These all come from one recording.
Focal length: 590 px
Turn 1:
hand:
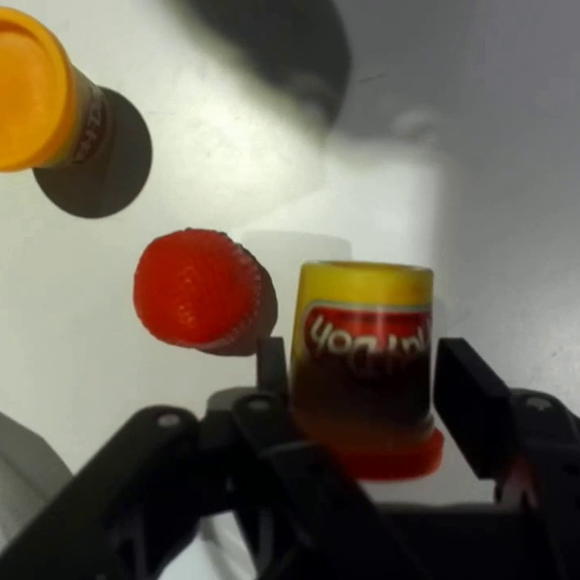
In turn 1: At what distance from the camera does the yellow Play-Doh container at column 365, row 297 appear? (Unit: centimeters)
14.8
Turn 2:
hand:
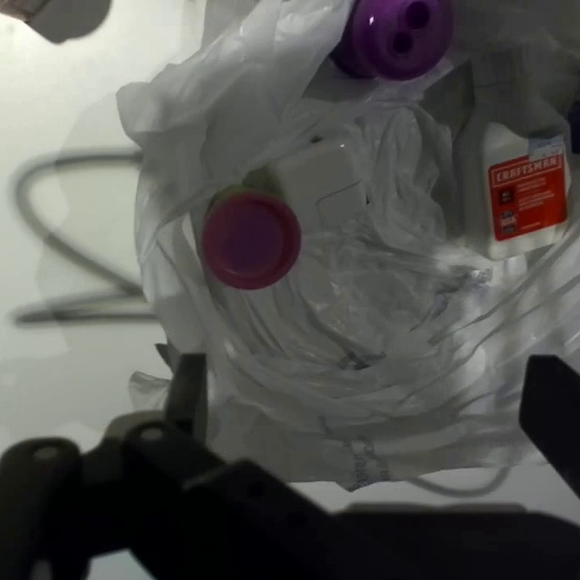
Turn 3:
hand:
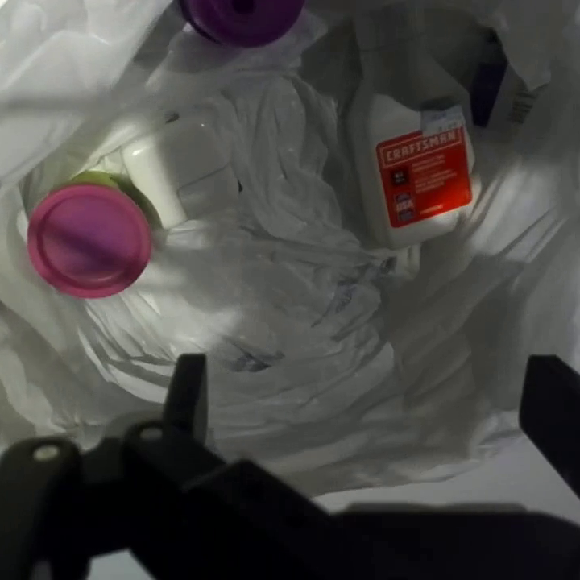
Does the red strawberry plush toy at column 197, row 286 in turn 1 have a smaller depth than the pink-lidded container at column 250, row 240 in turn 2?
Yes.
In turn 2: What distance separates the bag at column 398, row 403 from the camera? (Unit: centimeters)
37.2
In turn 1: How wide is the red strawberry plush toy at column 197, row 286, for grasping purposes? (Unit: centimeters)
4.3
